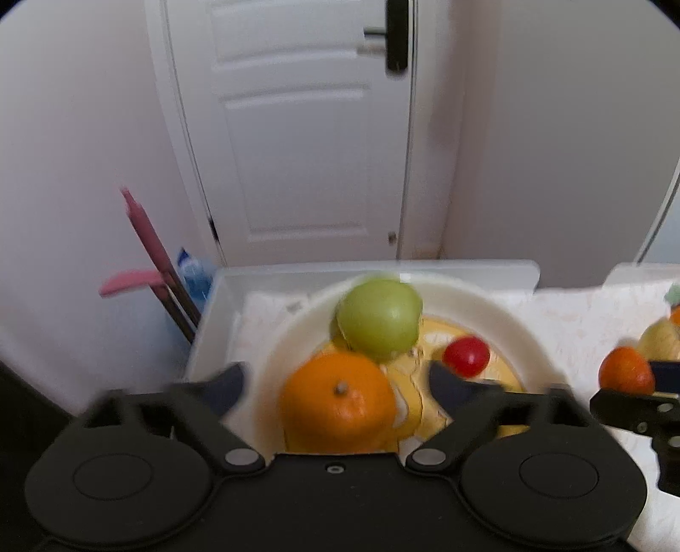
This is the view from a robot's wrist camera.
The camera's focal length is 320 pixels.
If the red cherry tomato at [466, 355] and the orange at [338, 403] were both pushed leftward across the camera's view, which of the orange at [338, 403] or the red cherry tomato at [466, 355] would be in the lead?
the orange
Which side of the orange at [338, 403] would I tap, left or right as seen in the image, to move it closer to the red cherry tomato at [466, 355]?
left
